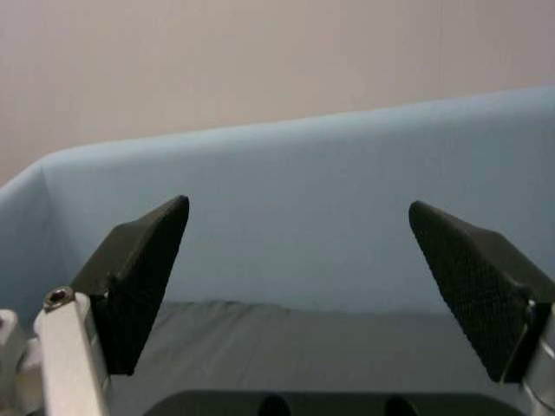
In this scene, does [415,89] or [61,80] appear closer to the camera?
[415,89]

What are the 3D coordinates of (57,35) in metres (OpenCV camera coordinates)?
(-0.688, -0.413, 0.874)

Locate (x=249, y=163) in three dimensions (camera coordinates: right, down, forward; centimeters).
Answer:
(-7.2, -9.4, 76.4)

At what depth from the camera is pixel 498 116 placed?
60.2 cm

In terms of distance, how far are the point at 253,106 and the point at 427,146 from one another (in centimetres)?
43.9

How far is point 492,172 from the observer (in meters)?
0.609

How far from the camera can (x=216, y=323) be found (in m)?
0.762

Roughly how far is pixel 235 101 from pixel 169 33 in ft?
0.777

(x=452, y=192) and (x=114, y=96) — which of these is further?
(x=114, y=96)

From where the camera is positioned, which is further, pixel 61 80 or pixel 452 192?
pixel 61 80

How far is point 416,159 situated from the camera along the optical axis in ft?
2.116

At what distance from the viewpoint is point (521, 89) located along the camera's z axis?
1.970ft

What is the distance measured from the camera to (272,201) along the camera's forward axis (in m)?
0.767

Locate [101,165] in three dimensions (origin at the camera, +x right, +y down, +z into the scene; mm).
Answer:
(-546, -102, 869)

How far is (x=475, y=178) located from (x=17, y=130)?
146.1cm

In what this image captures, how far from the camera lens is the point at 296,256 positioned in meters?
0.775

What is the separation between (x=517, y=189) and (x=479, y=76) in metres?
0.204

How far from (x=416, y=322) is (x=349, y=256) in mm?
198

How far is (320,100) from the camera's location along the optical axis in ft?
2.366

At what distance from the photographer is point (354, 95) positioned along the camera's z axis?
2.295 feet

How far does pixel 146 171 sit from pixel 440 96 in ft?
2.670
